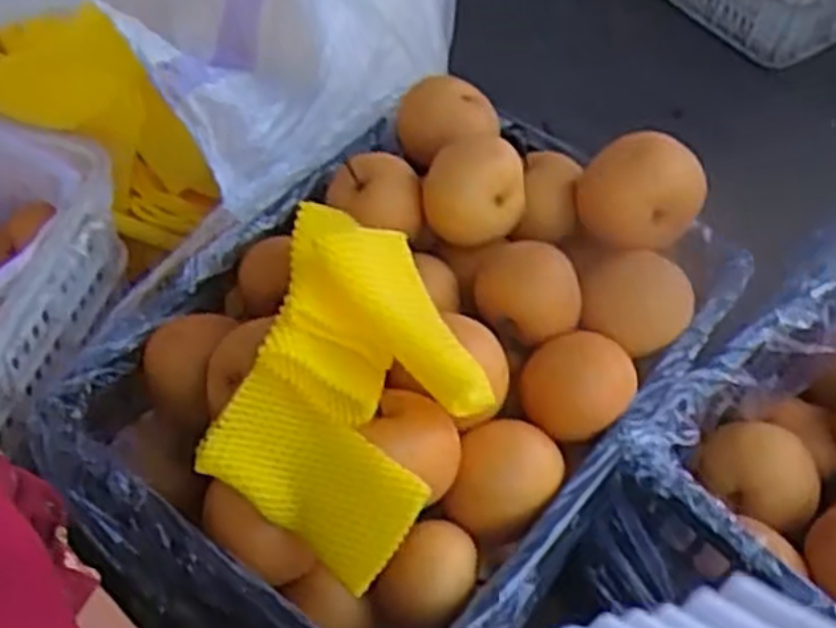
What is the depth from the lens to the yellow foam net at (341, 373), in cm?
64.0
